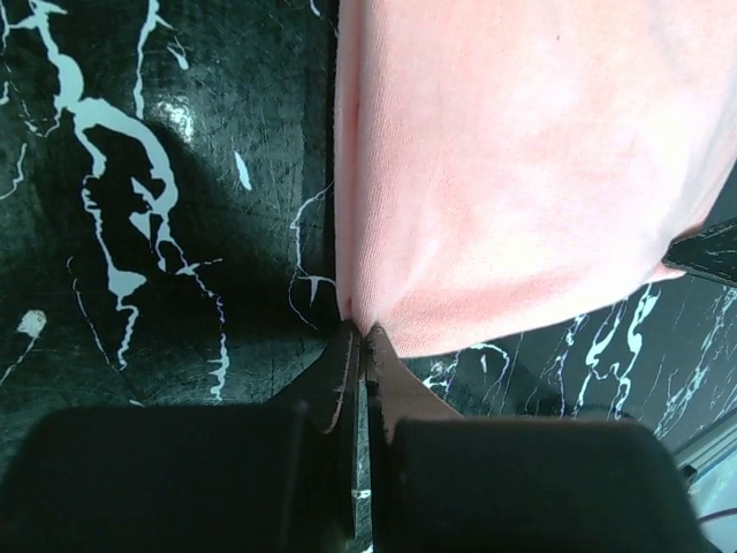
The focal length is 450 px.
Work out how far the salmon-pink t-shirt near (517, 172) is from the camera's viewpoint. In millimeters, please. Number only.

139

Given point (54, 146) and the table near (149, 288), return the one closer to the camera.

point (54, 146)

Where along the depth axis is point (176, 463), counting from the camera, in millimeters? Number only.

33

Which is the far one, point (32, 449) or point (256, 244)?

point (256, 244)

How distant is point (32, 449) from the table near (149, 288), in millimeters? Number only.

85

If I'm looking through this camera, how far away is point (168, 260), in millimeters? Number only.

112

Is point (423, 315) further back in the scene than point (507, 447)?

yes

